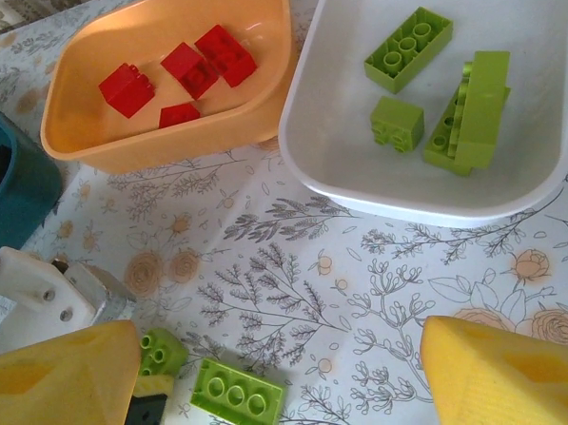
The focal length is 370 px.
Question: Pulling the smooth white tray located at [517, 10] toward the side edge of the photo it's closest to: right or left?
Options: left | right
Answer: right

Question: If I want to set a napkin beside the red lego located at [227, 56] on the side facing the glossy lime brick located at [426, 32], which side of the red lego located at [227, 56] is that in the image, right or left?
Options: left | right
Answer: right

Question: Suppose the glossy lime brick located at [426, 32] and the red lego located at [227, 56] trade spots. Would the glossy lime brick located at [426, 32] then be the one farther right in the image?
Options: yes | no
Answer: no

